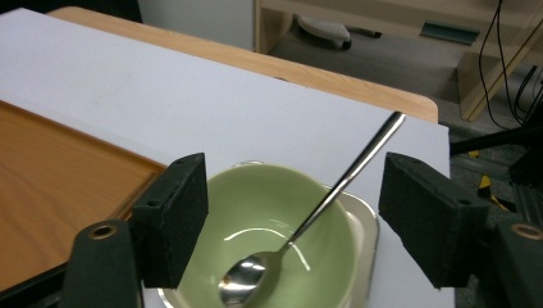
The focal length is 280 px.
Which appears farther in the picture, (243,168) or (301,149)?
(301,149)

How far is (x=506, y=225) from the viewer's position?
0.206 ft

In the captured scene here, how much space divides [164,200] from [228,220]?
163 mm

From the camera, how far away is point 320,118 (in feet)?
1.19

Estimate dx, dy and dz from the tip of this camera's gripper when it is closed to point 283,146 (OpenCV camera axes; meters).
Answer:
(0.006, -0.015, 0.214)

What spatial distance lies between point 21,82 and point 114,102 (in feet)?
0.48

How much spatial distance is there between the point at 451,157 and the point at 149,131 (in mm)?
1226

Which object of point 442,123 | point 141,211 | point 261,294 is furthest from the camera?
point 442,123

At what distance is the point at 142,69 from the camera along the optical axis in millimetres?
425

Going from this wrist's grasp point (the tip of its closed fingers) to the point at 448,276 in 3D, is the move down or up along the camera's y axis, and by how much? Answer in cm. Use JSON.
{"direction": "down", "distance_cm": 2.5}

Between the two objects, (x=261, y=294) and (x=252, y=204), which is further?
(x=252, y=204)

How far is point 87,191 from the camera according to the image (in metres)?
0.27

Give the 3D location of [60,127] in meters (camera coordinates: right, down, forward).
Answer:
(-0.238, -0.030, 0.313)

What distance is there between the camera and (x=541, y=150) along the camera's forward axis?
3.308ft

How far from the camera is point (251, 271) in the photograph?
7.75 inches

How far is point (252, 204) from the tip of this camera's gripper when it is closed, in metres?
0.13

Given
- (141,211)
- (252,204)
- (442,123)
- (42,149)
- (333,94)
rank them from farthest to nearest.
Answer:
(442,123) → (333,94) → (42,149) → (252,204) → (141,211)

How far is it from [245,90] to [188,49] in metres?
0.19

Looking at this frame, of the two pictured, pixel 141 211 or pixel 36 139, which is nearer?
pixel 141 211

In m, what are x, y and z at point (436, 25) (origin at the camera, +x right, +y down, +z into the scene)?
(0.681, -0.530, 1.136)

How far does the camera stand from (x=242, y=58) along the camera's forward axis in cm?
49.8

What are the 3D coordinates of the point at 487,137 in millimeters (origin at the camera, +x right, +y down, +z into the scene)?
(838, -61, 1067)

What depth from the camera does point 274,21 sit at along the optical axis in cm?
162.7

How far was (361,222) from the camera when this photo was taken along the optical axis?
0.26m

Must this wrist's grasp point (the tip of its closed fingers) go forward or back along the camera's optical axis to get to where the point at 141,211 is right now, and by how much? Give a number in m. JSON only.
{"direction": "back", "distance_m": 0.047}

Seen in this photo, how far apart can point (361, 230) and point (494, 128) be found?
146.3 centimetres

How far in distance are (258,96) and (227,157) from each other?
0.394 feet
